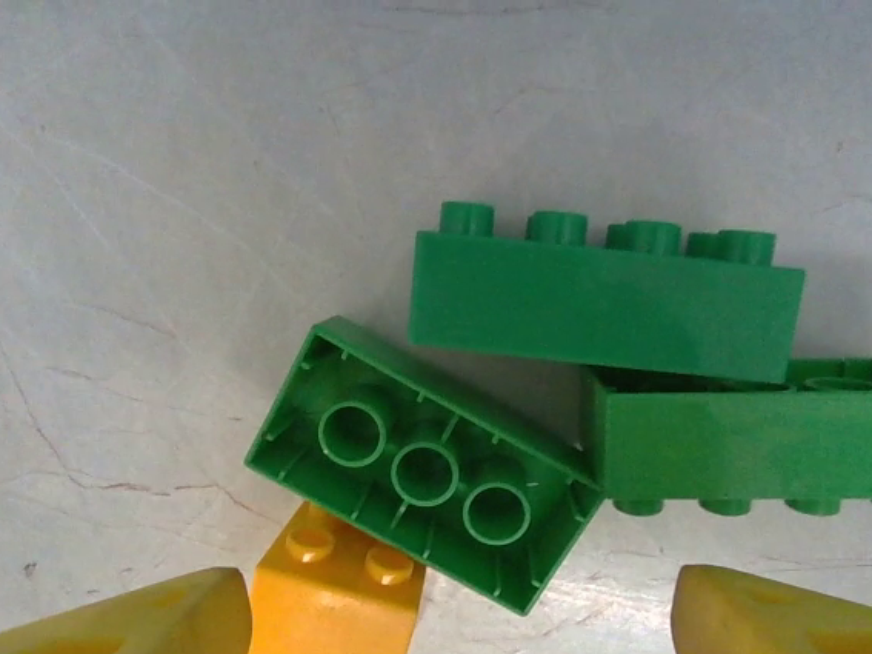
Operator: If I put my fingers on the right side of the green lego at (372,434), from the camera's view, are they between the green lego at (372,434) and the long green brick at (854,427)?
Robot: yes
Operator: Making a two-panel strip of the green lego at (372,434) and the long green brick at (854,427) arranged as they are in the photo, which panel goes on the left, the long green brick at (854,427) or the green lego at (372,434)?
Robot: the green lego
